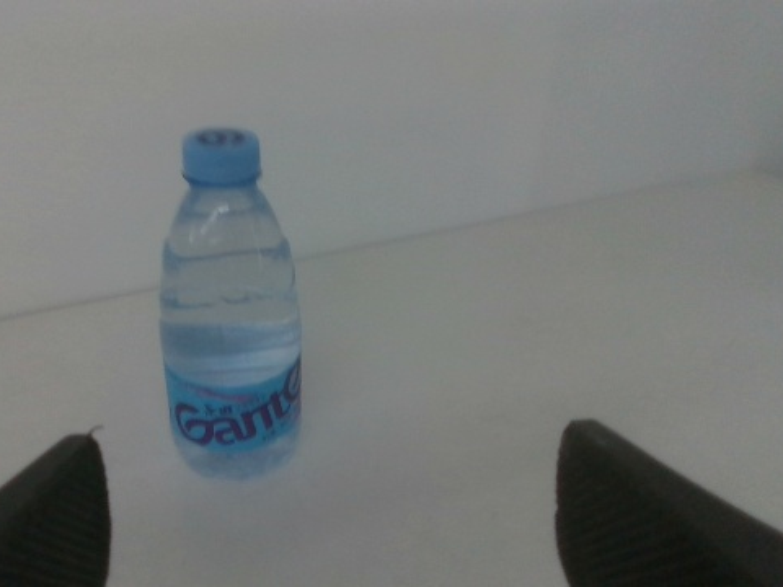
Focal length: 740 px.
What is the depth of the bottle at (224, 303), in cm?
31.6
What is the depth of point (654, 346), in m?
0.454
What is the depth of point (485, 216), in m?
0.605
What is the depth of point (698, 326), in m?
0.471
